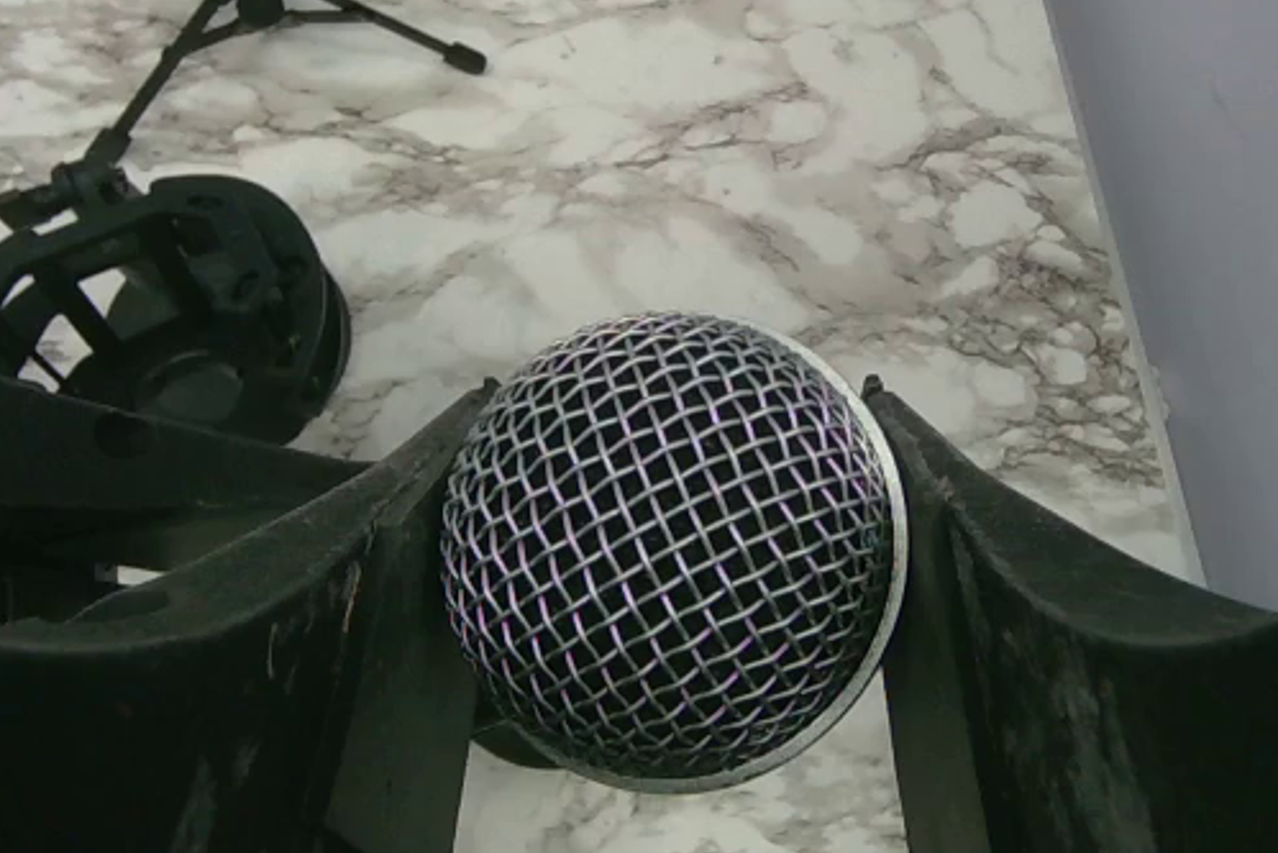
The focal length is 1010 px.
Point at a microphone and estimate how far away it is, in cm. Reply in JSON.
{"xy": [677, 516], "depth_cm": 10.1}
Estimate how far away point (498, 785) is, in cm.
44.2
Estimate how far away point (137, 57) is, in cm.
52.3
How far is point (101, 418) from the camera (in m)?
0.16
